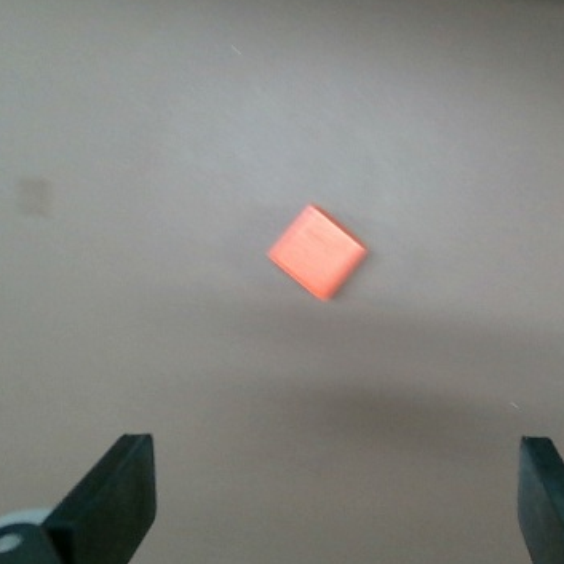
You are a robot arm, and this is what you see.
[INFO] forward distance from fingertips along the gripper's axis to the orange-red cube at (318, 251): 280 mm
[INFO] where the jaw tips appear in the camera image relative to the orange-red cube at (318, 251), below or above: Below
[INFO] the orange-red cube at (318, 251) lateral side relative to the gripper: Left
